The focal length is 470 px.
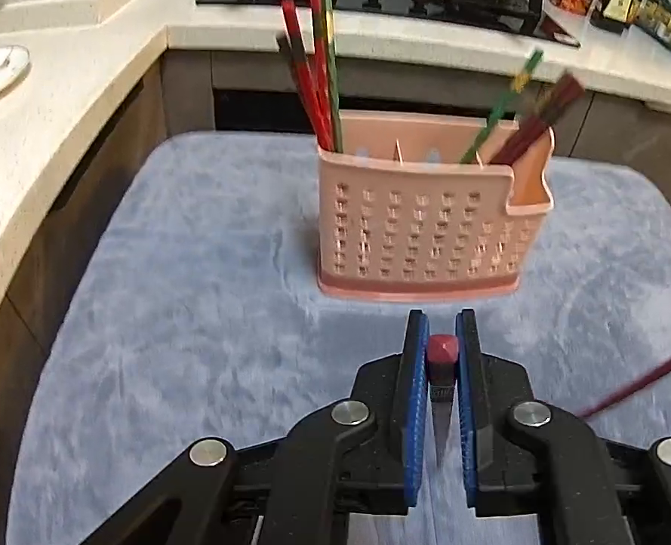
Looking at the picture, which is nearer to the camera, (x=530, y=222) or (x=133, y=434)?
(x=133, y=434)

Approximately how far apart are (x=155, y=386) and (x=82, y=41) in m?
0.578

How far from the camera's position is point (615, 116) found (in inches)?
30.23

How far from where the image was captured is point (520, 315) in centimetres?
39.3

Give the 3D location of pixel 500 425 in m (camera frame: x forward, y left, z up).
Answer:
(0.080, -0.029, -0.029)

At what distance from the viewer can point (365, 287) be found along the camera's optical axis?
40.0cm

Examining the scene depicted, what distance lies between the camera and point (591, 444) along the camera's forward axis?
0.217 feet

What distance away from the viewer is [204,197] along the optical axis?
0.486 meters

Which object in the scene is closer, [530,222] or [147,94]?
[530,222]

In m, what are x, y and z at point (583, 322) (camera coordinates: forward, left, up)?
(0.385, -0.225, -0.053)

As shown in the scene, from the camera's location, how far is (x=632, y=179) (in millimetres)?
545

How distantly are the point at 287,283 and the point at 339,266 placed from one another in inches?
2.19

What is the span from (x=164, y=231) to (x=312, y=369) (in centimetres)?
21.1

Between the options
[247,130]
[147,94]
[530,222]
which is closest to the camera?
[530,222]

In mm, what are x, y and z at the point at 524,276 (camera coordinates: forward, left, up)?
(424, -181, -7)

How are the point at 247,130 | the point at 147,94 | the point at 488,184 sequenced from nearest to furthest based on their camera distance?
the point at 488,184 < the point at 147,94 < the point at 247,130

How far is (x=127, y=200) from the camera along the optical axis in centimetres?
47.8

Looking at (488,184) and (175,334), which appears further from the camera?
(175,334)

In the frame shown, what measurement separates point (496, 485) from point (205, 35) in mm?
767

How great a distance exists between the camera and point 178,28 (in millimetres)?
657

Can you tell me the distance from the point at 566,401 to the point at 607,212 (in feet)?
0.931

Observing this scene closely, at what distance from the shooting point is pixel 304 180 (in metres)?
0.510

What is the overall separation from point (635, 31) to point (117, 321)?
137.1 cm
